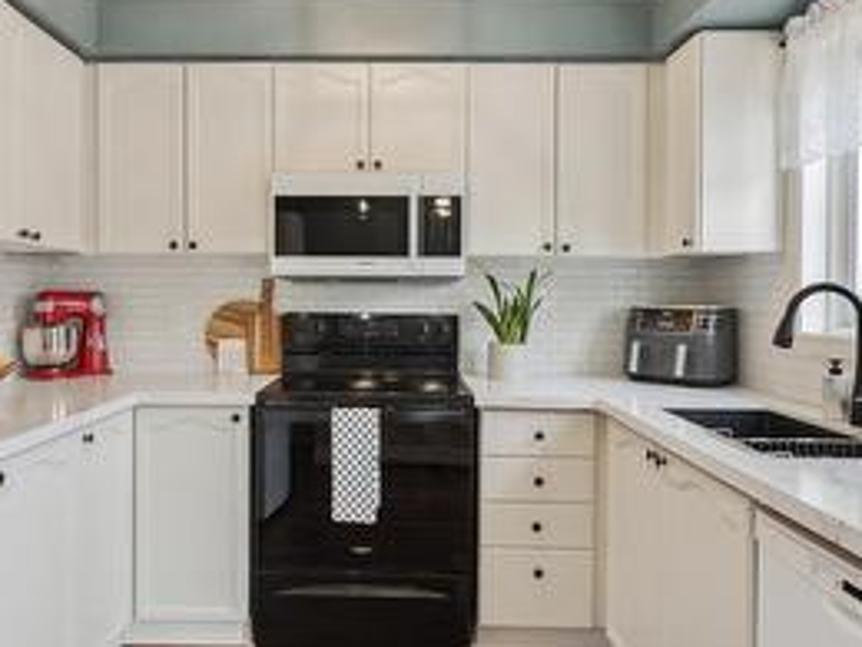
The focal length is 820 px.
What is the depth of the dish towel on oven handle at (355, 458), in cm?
272.1
